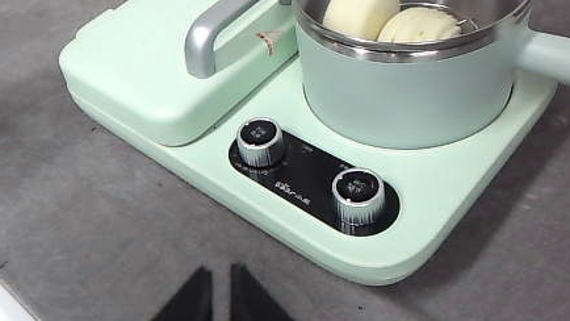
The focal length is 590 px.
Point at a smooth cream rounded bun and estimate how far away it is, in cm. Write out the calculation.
Location: (360, 7)
Opposite edges: (331, 1), (393, 16)
Apparent size = √((393 - 331)² + (16 - 1)²) = 64 px
Actual size ≈ 4.5 cm
Depth = focal length × actual size / apparent size = 590 × 4.5 / 64 = 41.5 cm
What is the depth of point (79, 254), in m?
0.478
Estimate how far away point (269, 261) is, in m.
0.438
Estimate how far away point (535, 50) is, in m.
0.373
